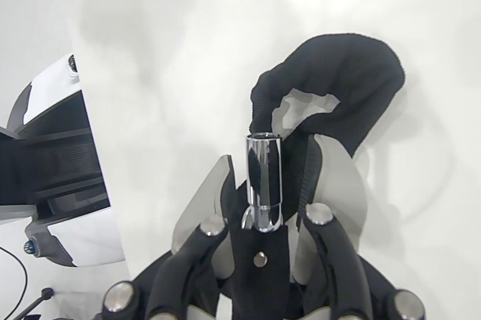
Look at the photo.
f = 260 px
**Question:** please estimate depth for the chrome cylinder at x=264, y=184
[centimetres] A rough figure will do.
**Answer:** 11 cm

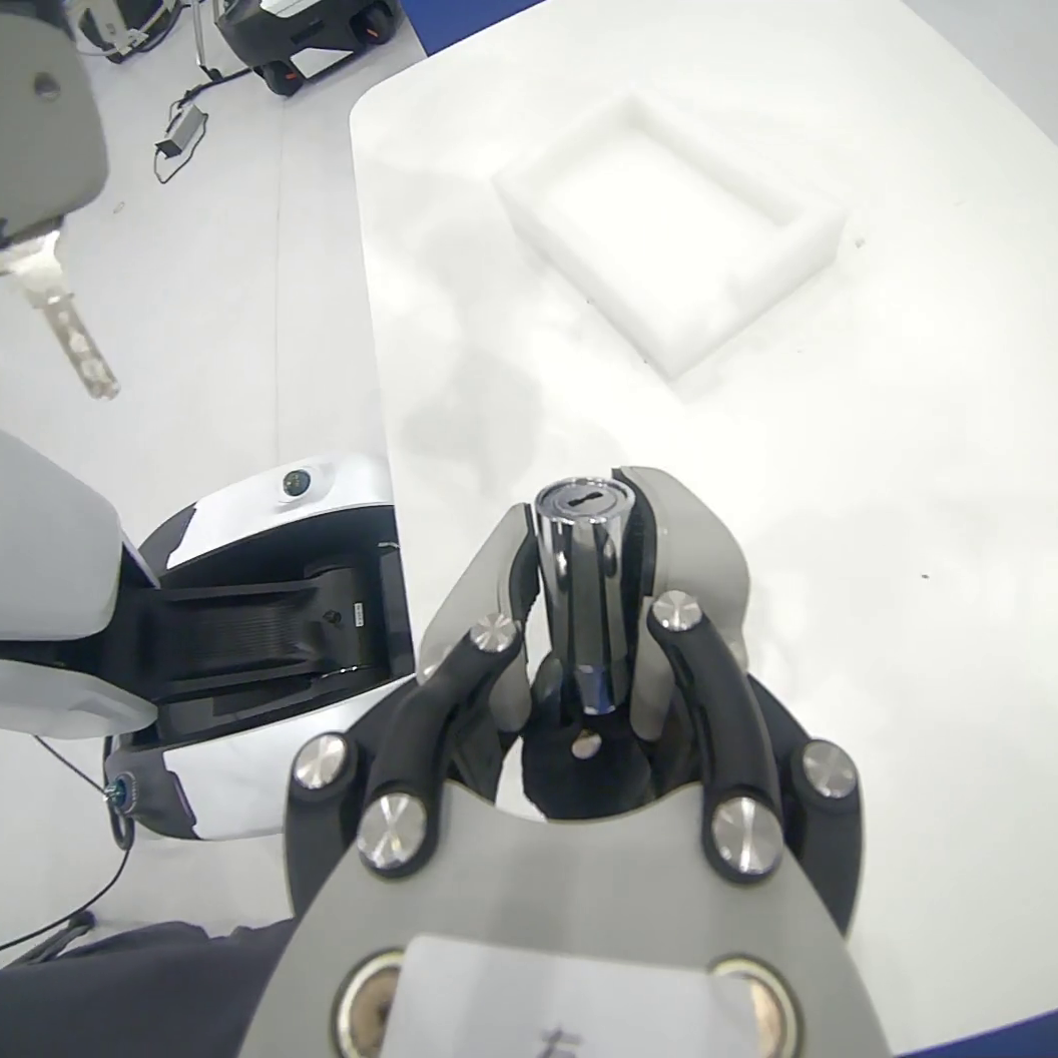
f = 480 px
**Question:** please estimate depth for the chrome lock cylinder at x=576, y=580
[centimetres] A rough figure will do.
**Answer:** 10 cm

